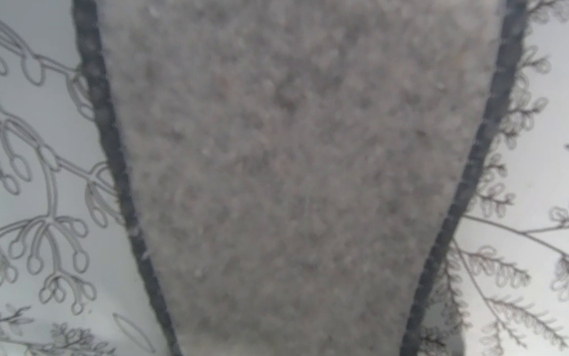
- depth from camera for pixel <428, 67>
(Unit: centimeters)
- approximately 6.9 cm
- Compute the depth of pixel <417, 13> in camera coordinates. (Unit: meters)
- approximately 0.066 m
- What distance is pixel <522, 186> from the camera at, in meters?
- approximately 0.078 m
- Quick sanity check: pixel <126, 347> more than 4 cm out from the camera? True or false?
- true
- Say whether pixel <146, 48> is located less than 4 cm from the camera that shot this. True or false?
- false
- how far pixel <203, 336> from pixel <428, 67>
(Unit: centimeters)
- approximately 7.6 cm
